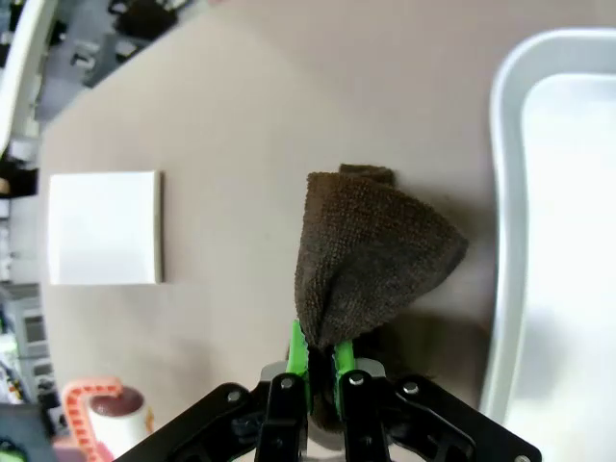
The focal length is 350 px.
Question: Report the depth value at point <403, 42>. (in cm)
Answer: It's about 19.5 cm away.

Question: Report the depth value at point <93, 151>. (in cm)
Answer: It's about 41.1 cm away.

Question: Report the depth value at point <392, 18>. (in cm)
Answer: It's about 19.8 cm away.

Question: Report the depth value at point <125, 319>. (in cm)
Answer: It's about 36.4 cm away.

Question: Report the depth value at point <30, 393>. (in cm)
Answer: It's about 134.3 cm away.

